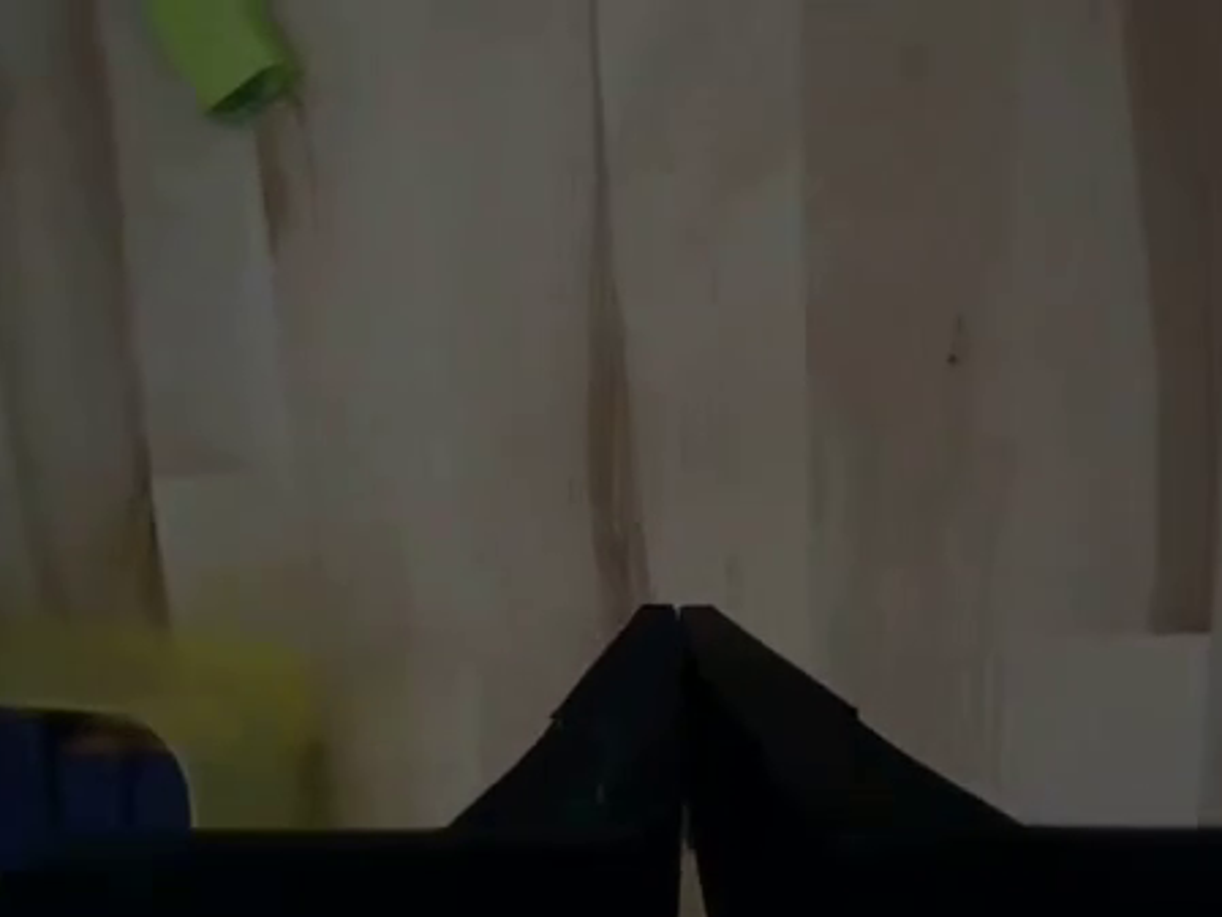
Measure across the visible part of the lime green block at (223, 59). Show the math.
True span ≈ 3.0 cm
Opposite edges: (170, 59), (295, 59)
Apparent span = 295 - 170 = 125 px
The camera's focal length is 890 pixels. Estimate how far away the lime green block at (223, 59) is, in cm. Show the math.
Distance from the camera = focal length × true span / apparent span = 890 × 3.0 / 125 = 21.4 cm
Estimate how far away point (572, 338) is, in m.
0.224
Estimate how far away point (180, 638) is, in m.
0.260
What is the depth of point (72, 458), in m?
0.258
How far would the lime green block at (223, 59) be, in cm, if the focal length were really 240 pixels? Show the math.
Distance from the camera = focal length × true span / apparent span = 240 × 3.0 / 125 = 5.8 cm
